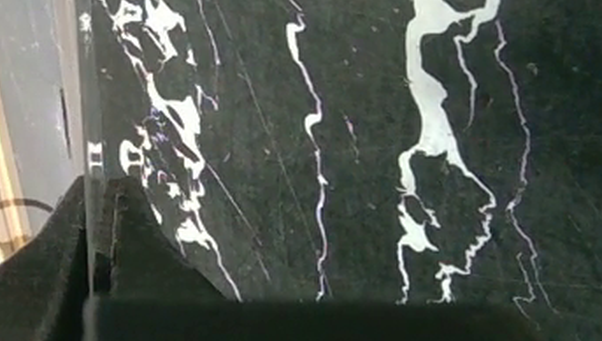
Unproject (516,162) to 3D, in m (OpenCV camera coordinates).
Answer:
(0.040, -0.002, 0.157)

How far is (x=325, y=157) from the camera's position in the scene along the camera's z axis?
0.20 meters

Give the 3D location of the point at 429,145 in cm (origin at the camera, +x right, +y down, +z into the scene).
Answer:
(2.6, -0.6, 17.1)

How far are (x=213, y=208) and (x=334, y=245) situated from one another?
5.8 cm

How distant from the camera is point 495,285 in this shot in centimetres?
17.7

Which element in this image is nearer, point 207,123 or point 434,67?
point 434,67

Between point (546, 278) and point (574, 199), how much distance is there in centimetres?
2.1

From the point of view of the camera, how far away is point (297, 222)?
8.74 inches

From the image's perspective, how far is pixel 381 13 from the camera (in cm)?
16.3

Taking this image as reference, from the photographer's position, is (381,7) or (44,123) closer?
(381,7)

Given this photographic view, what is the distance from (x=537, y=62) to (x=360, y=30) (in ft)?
0.13

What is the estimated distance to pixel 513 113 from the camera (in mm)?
152

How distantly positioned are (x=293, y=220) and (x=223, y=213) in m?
0.04

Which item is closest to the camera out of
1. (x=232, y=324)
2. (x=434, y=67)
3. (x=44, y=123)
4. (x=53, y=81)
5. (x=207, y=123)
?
(x=232, y=324)

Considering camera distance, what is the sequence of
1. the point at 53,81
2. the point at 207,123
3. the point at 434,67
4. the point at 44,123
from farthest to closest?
the point at 44,123
the point at 53,81
the point at 207,123
the point at 434,67

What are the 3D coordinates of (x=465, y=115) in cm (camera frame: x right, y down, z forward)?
(3.2, -1.1, 16.0)

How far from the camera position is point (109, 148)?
296mm

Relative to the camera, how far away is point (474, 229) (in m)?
0.17

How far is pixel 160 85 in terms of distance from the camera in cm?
24.4

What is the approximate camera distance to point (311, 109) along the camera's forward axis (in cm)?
19.4

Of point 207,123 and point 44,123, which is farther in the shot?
point 44,123

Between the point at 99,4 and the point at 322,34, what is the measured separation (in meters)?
0.10

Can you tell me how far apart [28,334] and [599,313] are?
12.2 cm
